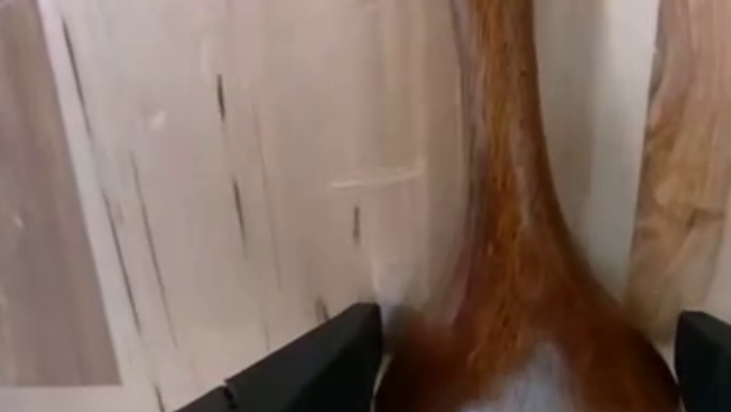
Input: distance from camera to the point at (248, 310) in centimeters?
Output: 11.0 cm
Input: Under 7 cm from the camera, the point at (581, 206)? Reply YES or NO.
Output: NO
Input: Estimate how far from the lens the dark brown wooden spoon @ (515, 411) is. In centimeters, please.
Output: 8.4 cm
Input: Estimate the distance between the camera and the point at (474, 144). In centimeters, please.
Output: 8.8 cm
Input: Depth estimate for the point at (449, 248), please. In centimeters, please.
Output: 9.8 cm
